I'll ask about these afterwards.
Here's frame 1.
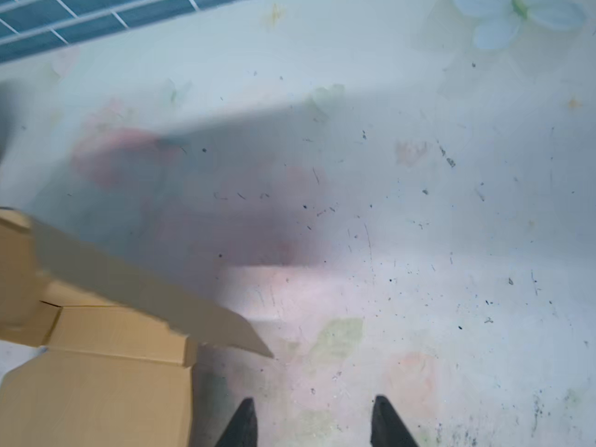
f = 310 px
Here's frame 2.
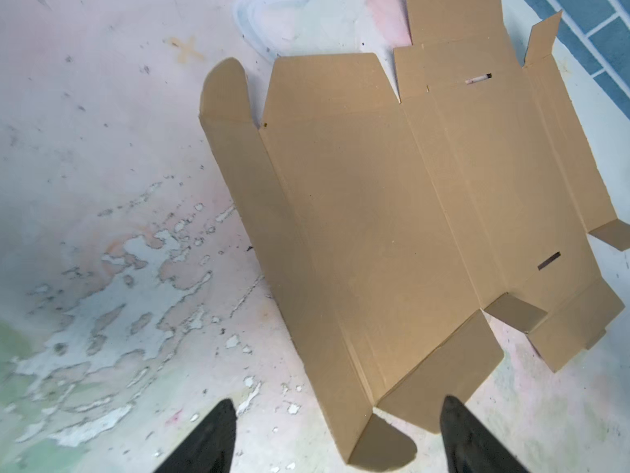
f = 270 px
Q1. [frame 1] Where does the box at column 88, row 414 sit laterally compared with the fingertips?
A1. I'd say 168 mm to the left.

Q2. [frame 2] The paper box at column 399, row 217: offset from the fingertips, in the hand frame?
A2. The move is 58 mm to the right, 6 mm up and 161 mm forward.

